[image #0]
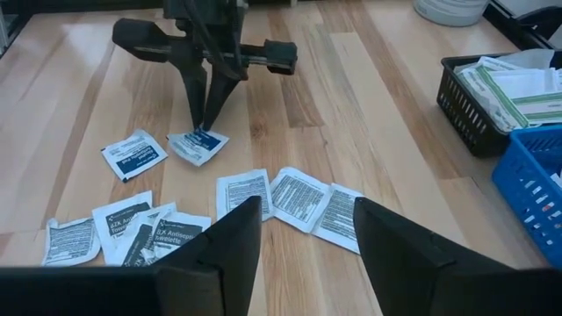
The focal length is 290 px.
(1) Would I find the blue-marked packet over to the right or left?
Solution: left
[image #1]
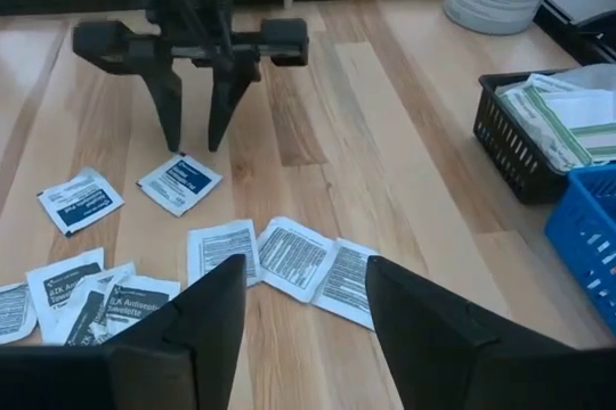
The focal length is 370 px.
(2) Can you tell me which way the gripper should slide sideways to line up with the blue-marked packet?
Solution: left
